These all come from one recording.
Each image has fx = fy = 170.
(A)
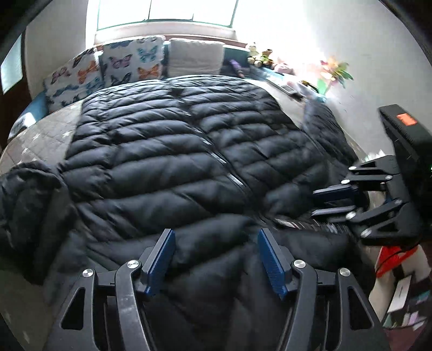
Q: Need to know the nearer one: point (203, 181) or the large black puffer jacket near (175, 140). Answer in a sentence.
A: Comparing how far point (203, 181) and the large black puffer jacket near (175, 140) are from the camera, the nearer is point (203, 181).
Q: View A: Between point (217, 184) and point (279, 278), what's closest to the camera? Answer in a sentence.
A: Depth-wise, of point (217, 184) and point (279, 278), the nearer is point (279, 278).
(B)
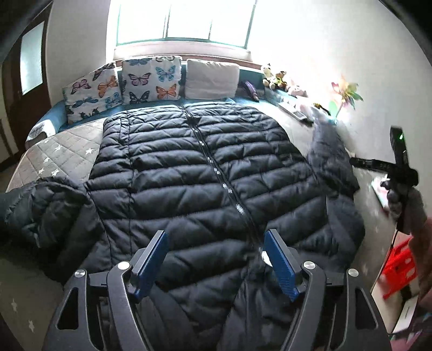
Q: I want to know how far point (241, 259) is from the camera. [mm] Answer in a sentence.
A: The depth at point (241, 259) is 180 mm.
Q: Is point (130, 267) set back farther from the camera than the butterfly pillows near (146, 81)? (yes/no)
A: No.
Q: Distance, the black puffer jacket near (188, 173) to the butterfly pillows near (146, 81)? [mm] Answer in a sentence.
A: The 3D distance between the black puffer jacket near (188, 173) and the butterfly pillows near (146, 81) comes to 1764 mm.
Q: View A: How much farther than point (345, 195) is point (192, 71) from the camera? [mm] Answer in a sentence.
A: Depth-wise, point (192, 71) exceeds point (345, 195) by 1455 mm.
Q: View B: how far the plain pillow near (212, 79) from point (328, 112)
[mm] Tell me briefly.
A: Straight-line distance, the plain pillow near (212, 79) to point (328, 112): 1427 mm.
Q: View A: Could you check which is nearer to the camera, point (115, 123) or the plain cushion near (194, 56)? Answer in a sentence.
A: Of the two, point (115, 123) and the plain cushion near (194, 56), the one nearest the camera is point (115, 123).
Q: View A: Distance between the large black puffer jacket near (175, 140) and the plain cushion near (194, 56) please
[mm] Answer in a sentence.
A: The straight-line distance between the large black puffer jacket near (175, 140) and the plain cushion near (194, 56) is 1915 mm.
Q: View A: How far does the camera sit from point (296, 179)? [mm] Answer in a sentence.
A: The camera is separated from point (296, 179) by 212 mm.
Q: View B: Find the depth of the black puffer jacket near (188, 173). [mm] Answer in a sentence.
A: Seen from the camera, the black puffer jacket near (188, 173) lies at a depth of 264 mm.
